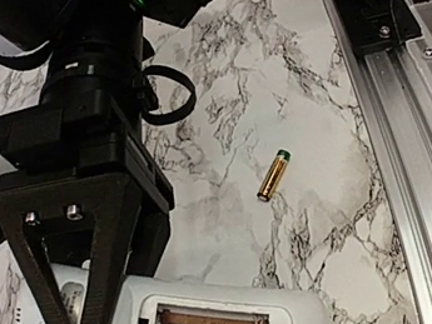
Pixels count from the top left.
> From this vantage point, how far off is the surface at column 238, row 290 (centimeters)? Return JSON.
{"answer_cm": 16.5}
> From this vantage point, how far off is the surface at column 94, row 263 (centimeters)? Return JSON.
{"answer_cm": 16.1}
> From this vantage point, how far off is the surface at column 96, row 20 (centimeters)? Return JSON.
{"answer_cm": 22.1}
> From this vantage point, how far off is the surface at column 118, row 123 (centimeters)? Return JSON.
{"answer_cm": 17.4}
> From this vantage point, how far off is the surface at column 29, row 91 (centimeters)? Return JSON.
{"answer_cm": 57.5}
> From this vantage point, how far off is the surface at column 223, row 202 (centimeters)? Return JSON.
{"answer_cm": 33.4}
